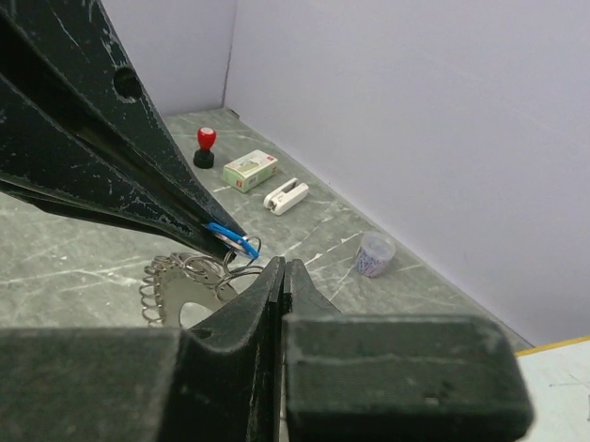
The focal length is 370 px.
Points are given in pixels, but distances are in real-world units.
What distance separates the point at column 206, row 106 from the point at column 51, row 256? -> Around 0.582 metres.
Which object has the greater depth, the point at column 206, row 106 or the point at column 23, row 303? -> The point at column 206, row 106.
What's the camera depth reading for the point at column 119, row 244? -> Around 0.547 metres.
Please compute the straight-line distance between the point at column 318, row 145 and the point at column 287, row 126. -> Around 0.096 metres.
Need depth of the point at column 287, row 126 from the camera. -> Around 0.855 metres.
